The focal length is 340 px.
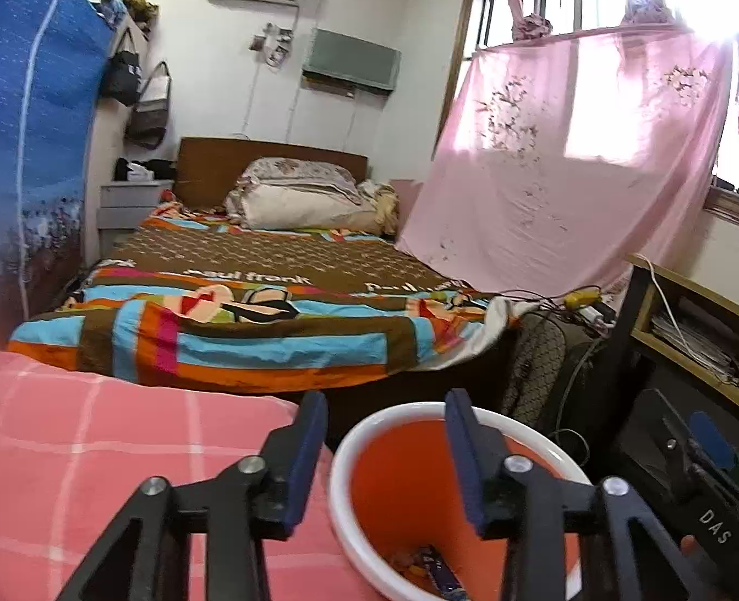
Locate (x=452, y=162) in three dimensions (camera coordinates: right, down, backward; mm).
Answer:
(405, -690, -1555)

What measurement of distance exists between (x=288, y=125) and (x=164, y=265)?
174.5 centimetres

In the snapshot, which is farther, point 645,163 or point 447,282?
point 447,282

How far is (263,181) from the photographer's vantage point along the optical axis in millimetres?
1811

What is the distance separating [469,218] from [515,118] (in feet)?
1.689

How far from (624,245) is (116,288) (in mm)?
1365

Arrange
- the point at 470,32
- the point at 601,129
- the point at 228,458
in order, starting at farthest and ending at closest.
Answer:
the point at 470,32 → the point at 601,129 → the point at 228,458

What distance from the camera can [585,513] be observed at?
5.8cm

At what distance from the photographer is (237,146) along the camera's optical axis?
204.4 centimetres

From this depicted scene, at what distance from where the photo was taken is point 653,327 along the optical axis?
0.479 meters

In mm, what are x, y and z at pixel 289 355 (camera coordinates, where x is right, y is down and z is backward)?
(-142, 96, -582)

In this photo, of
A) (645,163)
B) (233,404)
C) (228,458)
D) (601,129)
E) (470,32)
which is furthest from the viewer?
(470,32)

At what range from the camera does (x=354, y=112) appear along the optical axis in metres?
2.326

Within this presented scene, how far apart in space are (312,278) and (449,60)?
1591mm

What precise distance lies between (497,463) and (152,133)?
2587 mm

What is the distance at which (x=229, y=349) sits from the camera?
54.3 cm

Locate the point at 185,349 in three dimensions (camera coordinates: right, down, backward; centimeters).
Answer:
(-31.3, 7.9, -50.9)

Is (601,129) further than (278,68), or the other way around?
(278,68)

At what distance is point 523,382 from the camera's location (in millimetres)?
742

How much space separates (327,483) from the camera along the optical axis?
0.826 ft

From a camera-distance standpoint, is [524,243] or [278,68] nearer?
[524,243]

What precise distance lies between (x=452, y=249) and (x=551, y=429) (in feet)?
3.311

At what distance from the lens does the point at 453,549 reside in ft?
1.305
